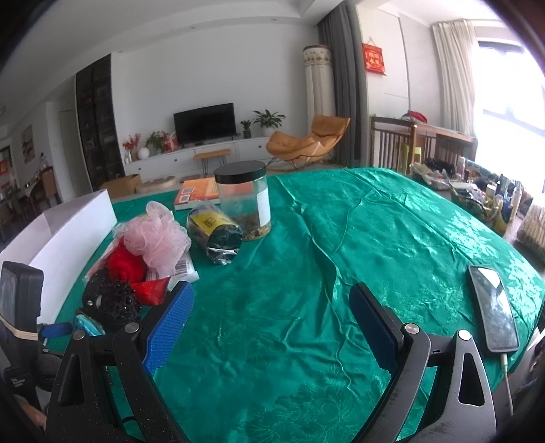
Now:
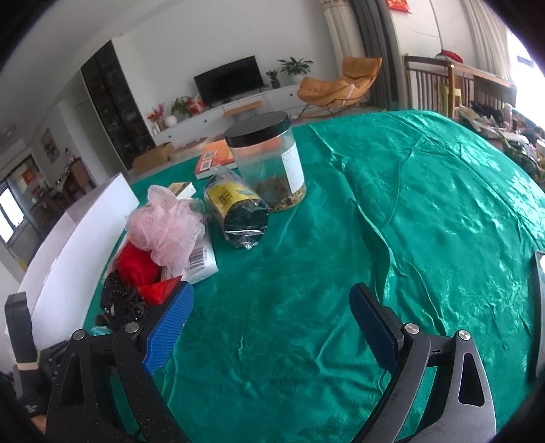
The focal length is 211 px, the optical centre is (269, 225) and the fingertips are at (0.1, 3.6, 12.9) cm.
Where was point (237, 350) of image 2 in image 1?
[216, 338]
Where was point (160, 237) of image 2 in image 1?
[156, 242]
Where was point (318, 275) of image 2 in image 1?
[280, 284]
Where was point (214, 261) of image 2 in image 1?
[195, 272]
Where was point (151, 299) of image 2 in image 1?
[141, 294]
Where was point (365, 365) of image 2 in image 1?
[322, 343]
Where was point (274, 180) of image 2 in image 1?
[245, 217]
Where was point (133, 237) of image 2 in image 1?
[128, 241]
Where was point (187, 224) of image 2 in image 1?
[178, 236]
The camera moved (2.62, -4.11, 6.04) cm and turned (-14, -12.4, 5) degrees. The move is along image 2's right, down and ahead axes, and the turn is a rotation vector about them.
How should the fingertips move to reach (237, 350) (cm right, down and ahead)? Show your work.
In image 1: (216, 338)
Lens distortion: large, but it mostly cancels out here
Corrected for the turn = (216, 338) rotated by (14, 12.4, -5) degrees = (272, 278)
Shift in y = 278 - 350 = -72 px
Pixels from centre = 278 - 225 = 53 px
Depth = (focal length * move down - pixels from centre * move ahead) / shift = (211 * (-4.11) - 53 * 6.04) / (-72) = (-867.21 - 320.12) / (-72) = -1187.33 / (-72) = 16.5 cm
Right of the camera: about -2.9 cm
Down from the camera: about 11.4 cm
Offset = (right, down, depth) - fingertips = (-2.9, 11.4, 16.5) - (0.1, 3.6, 12.9) = (-3.0, 7.8, 3.6) cm
Between the fingers? no
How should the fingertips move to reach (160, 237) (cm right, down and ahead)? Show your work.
In image 1: (156, 242)
Lens distortion: large, but it mostly cancels out here
Corrected for the turn = (156, 242) rotated by (14, 12.4, -5) degrees = (209, 198)
Shift in x = 209 - 160 = 49 px
Pixels from centre = 209 - 269 = -60 px
Depth = (focal length * move right - pixels from centre * move ahead) / shift = (211 * 2.62 - (-60) * 6.04) / 49 = (552.82 - (-362.4)) / 49 = 915.22 / 49 = 18.7 cm
Right of the camera: about -10.7 cm
Down from the camera: about 1.2 cm
Offset = (right, down, depth) - fingertips = (-10.7, 1.2, 18.7) - (0.1, 3.6, 12.9) = (-10.8, -2.4, 5.8) cm
Between the fingers? no
